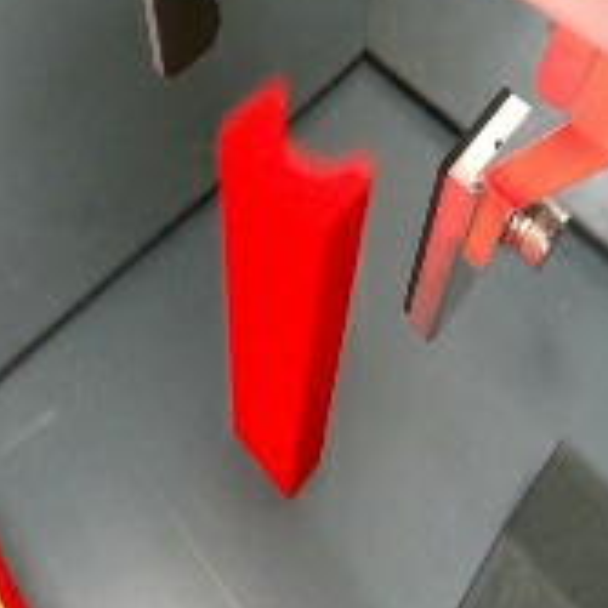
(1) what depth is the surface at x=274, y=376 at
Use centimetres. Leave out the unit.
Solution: 20.5
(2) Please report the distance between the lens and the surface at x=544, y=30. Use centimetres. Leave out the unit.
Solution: 34.4
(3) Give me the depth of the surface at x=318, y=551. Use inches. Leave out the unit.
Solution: 10.2
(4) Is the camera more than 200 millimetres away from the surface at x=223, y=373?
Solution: yes
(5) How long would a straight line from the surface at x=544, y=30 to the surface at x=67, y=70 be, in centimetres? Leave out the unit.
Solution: 27.6
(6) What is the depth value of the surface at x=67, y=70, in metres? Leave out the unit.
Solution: 0.278
